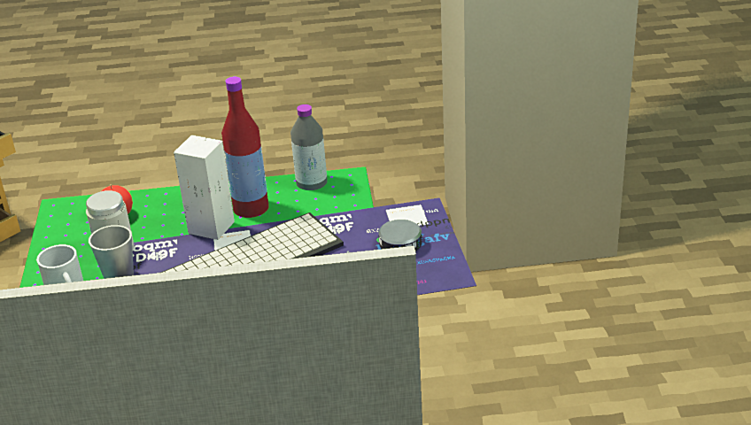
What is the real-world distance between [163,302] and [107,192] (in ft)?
2.205

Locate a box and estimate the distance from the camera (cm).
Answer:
(205,187), 221.1 cm

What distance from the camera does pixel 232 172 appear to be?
228.7cm

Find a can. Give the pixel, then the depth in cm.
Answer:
(399, 235), 219.9 cm

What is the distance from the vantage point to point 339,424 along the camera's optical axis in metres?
1.777

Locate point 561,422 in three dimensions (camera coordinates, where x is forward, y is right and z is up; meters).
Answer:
(2.933, 0.486, -0.548)

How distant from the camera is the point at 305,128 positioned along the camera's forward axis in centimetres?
234.1

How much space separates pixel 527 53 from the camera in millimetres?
3077

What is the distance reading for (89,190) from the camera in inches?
157.09

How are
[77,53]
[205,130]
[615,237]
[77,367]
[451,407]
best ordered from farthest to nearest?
[77,53] → [205,130] → [615,237] → [451,407] → [77,367]

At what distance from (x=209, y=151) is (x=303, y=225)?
245mm

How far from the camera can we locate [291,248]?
221.3 cm

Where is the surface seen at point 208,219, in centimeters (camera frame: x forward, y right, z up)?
(225.6, -33.4, -1.3)

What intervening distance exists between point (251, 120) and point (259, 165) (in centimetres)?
9.6

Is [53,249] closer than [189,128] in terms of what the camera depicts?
Yes

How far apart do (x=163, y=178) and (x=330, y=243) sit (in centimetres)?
193.6

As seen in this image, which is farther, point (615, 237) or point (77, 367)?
point (615, 237)

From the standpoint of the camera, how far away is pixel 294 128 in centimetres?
235.5

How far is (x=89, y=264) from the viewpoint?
2.236 meters
